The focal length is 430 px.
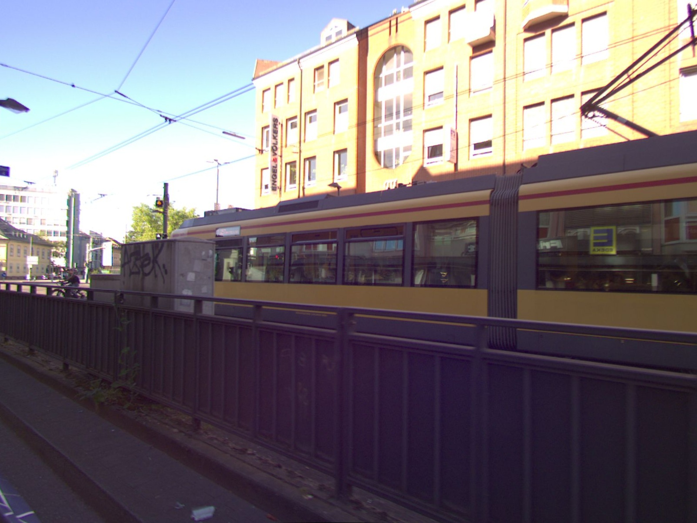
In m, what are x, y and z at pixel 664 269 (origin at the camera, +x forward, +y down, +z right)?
(6.16, 0.10, 4.37)

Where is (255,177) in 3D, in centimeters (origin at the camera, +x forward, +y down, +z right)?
(3455, -652, -745)

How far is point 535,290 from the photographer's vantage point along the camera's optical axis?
7089 millimetres

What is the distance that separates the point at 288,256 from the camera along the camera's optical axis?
35.9ft

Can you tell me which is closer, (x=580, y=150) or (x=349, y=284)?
(x=580, y=150)

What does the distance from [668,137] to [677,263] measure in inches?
70.5

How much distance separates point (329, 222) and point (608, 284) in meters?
5.64

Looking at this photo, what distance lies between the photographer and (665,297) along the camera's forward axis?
599 centimetres

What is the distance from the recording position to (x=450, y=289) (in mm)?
8057

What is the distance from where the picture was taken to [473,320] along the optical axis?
767 centimetres

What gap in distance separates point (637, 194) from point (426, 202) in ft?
11.1

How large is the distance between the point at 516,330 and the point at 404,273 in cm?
231

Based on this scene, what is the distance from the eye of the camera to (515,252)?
7.39 metres

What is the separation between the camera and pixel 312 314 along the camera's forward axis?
1001 centimetres

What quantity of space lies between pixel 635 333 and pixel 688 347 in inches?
22.9

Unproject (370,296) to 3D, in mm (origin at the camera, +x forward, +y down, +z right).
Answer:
(9142, 710, 455)

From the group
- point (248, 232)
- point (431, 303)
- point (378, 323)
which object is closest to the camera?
point (431, 303)

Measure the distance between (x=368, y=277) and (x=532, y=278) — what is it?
360 centimetres

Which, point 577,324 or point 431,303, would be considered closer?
point 577,324

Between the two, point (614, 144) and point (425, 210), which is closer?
point (614, 144)

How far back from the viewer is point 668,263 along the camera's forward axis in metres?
6.11

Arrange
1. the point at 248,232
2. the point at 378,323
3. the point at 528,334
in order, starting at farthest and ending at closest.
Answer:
the point at 248,232
the point at 378,323
the point at 528,334

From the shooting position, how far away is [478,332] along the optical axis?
761 centimetres
